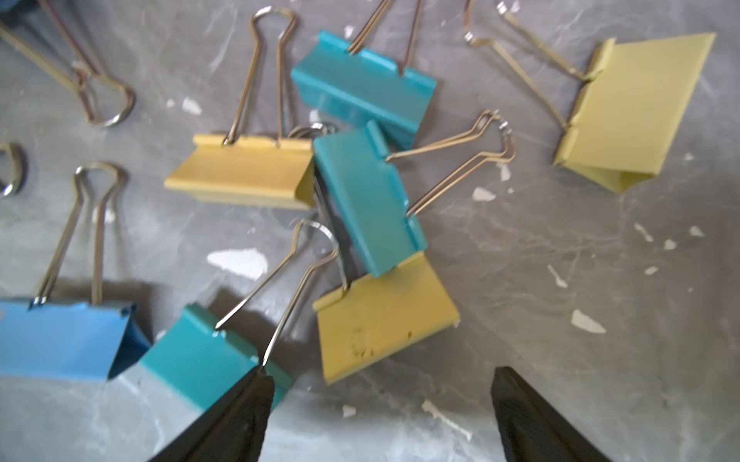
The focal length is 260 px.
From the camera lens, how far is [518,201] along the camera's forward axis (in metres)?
0.12

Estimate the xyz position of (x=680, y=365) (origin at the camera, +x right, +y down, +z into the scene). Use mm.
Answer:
(137, 56, 117)

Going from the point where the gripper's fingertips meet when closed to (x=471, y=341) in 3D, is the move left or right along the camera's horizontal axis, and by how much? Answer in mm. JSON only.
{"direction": "right", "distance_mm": 41}

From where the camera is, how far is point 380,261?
9.5cm

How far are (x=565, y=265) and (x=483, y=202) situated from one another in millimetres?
45

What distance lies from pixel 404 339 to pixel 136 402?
12.6 centimetres

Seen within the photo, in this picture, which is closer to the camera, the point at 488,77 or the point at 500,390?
the point at 500,390

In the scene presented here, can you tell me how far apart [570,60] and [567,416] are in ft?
0.49

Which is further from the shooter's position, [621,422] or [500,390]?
[621,422]

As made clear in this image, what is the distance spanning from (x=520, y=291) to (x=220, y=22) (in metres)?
0.17

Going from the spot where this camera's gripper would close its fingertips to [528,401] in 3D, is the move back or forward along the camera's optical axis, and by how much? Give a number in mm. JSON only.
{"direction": "back", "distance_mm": 20}

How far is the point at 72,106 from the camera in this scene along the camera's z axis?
0.11 m

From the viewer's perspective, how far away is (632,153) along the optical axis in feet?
0.33

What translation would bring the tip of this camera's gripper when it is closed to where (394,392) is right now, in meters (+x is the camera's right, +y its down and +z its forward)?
(0.007, 0.016, 0.021)

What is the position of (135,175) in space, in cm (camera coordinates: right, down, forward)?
(-10.6, -2.3, 11.4)

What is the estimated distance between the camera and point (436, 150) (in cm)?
11.4

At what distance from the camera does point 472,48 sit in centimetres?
11.3

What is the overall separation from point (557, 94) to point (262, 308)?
157mm

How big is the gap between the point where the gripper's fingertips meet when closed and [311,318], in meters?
0.04

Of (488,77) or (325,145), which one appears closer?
(325,145)

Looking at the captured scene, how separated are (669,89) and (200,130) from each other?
190 millimetres

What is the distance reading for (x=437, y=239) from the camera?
0.12 meters

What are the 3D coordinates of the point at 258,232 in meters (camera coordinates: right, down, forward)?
(-0.052, 0.000, 0.115)

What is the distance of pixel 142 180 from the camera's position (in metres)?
0.11

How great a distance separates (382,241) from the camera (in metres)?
0.10
